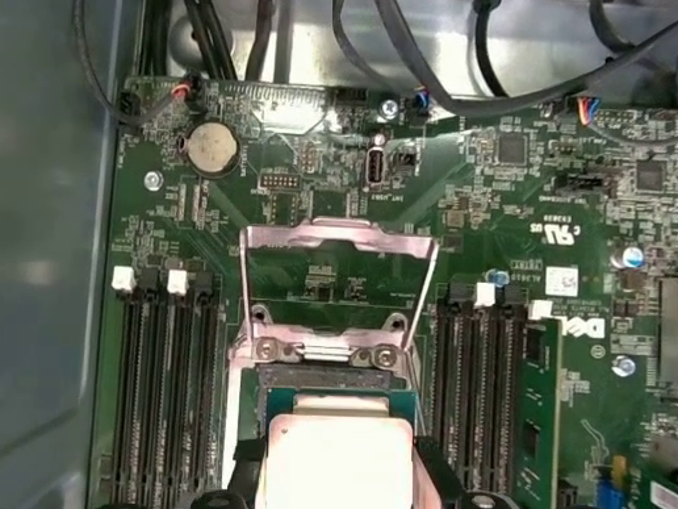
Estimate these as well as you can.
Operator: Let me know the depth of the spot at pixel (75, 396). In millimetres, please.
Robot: 190 millimetres
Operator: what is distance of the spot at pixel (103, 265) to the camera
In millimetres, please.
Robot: 204 millimetres
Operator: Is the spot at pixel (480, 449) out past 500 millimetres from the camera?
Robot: no
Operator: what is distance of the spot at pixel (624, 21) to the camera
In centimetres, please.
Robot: 24.0 centimetres
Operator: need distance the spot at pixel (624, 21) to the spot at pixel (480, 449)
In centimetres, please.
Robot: 19.9 centimetres
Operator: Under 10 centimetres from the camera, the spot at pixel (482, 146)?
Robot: no
